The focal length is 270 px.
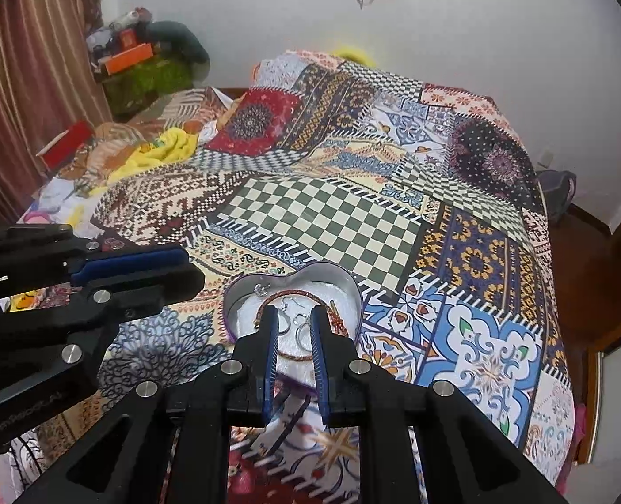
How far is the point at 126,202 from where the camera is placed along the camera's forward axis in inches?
12.35

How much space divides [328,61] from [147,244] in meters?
0.691

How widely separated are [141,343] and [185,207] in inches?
6.67

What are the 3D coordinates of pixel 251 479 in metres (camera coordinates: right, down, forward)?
(-0.034, 0.146, 0.127)

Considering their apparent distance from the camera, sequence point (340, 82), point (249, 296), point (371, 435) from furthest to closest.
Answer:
point (340, 82)
point (249, 296)
point (371, 435)

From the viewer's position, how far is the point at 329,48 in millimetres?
1125

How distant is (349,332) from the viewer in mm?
181

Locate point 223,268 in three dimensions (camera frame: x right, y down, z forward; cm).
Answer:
(-8.2, 1.6, 25.0)

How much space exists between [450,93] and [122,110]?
178.1 centimetres

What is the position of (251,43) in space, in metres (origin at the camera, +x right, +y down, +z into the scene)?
(-0.310, -1.190, 1.198)

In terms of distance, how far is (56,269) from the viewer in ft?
0.271

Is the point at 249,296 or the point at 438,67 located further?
the point at 438,67

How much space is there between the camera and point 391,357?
0.197 meters

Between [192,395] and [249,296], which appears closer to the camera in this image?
[192,395]

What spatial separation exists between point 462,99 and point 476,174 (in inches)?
10.35

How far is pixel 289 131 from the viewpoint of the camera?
544mm

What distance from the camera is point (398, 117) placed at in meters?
0.531

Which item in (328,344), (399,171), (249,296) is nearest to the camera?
(328,344)

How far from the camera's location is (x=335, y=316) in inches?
7.63

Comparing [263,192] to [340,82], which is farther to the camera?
[340,82]

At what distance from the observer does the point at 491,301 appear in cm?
22.8

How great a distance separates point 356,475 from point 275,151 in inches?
20.89

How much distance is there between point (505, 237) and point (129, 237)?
461 mm
